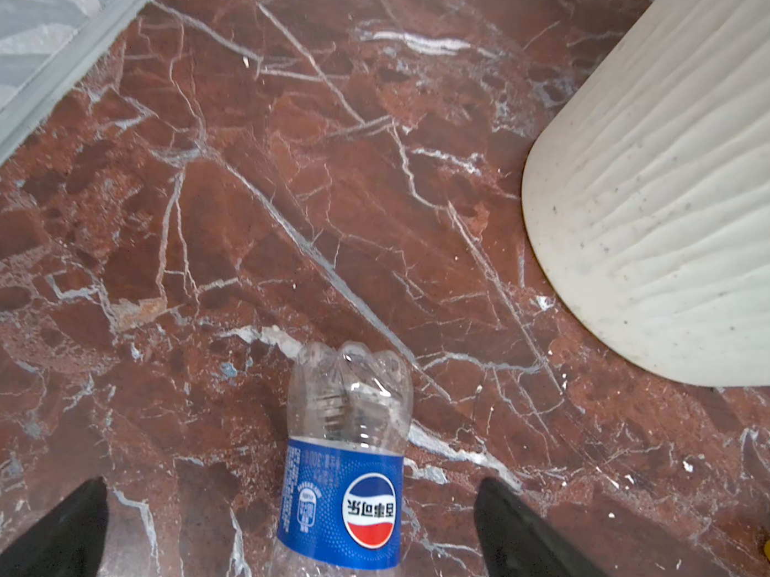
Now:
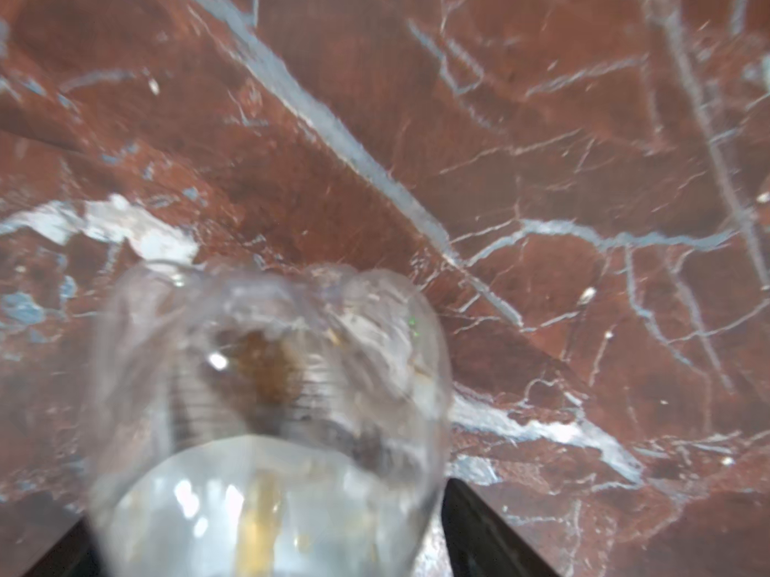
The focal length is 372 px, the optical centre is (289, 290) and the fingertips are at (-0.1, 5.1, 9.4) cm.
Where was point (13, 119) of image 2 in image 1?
[238, 293]
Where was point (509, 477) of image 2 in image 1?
[453, 480]
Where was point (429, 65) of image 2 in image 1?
[402, 287]
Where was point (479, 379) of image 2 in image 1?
[433, 424]
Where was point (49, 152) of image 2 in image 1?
[250, 306]
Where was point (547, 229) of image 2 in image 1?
[456, 357]
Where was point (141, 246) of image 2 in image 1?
[282, 347]
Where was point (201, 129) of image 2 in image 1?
[311, 303]
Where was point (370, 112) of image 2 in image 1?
[378, 303]
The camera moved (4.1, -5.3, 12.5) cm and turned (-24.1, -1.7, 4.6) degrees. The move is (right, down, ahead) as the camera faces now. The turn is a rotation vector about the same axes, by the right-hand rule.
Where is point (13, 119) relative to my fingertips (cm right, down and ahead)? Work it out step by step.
Same point in image 1: (238, 293)
Lens distortion: small
Corrected for the turn = (238, 293) rotated by (24.1, 1.7, -4.6) degrees = (239, 132)
Parallax in x = 239 − 13 = 226 px
Pixels from centre = 239 − 289 = -50 px
Depth = (focal length × move right − pixels from centre × move ahead) ÷ parallax = (372 × 4.1 − (-50) × 12.5) ÷ 226 = (1525.2 − (-625)) ÷ 226 = 2150.2 ÷ 226 = 9.5 cm
Right of the camera ≈ -7.1 cm
Down from the camera ≈ -4.1 cm
Offset = (right, down, depth) − fingertips = (-7.1, -4.1, 9.5) − (-0.1, 5.1, 9.4) = (-7.0, -9.2, 0.1) cm
Between the fingers? no
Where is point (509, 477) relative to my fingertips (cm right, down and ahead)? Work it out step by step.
Same point in image 1: (453, 480)
Lens distortion: small
Corrected for the turn = (453, 480) rotated by (24.1, 1.7, -4.6) degrees = (456, 298)
Parallax in y = 298 − 477 = -179 px
Pixels from centre = 298 − 290 = 8 px
Depth = (focal length × move down − pixels from centre × move ahead) ÷ parallax = (372 × (-5.3) − 8 × 12.5) ÷ (-179) = (-1971.6 − 100) ÷ (-179) = -2071.6 ÷ (-179) = 11.6 cm
Right of the camera ≈ 6.9 cm
Down from the camera ≈ 5.5 cm
Offset = (right, down, depth) − fingertips = (6.9, 5.5, 11.6) − (-0.1, 5.1, 9.4) = (7.0, 0.4, 2.2) cm
Between the fingers? no
